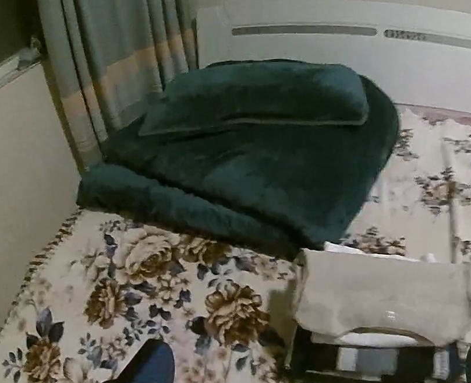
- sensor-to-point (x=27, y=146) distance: 1082 mm
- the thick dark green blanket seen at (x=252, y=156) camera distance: 871 mm
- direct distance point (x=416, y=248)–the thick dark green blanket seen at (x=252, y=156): 453 mm
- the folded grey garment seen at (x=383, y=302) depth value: 486 mm
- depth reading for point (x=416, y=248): 748 mm
